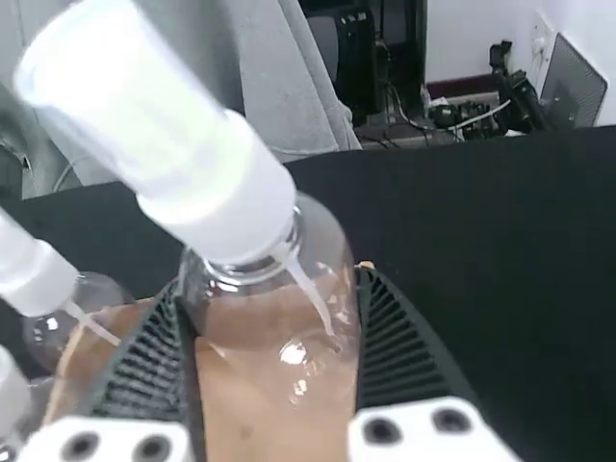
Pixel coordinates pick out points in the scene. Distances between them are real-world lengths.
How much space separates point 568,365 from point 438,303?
68mm

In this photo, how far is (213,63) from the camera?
0.481 m

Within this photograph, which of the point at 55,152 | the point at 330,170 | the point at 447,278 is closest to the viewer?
the point at 447,278

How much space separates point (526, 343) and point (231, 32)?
405mm

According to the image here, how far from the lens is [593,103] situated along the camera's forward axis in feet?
2.437

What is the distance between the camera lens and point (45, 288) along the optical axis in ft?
0.521

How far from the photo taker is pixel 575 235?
0.264 m

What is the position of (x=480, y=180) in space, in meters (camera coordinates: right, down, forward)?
(0.128, -0.033, 0.315)

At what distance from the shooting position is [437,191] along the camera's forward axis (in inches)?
12.50

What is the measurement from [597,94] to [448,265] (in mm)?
658

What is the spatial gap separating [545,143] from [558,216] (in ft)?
0.249

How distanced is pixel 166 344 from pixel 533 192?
27.5 centimetres

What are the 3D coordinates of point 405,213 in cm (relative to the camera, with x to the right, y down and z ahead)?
(7.3, -0.9, 30.8)

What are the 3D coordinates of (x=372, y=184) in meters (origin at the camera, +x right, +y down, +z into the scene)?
(0.054, -0.032, 0.338)

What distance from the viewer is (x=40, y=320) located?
0.538ft

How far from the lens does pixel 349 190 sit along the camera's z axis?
1.113 ft

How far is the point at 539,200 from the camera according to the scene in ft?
0.953

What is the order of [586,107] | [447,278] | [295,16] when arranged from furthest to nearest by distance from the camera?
1. [586,107]
2. [295,16]
3. [447,278]

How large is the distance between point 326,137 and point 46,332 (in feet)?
1.167

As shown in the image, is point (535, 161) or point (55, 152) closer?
point (535, 161)

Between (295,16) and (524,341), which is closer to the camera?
(524,341)

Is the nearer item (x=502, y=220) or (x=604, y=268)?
(x=604, y=268)

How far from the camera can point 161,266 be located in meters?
0.321
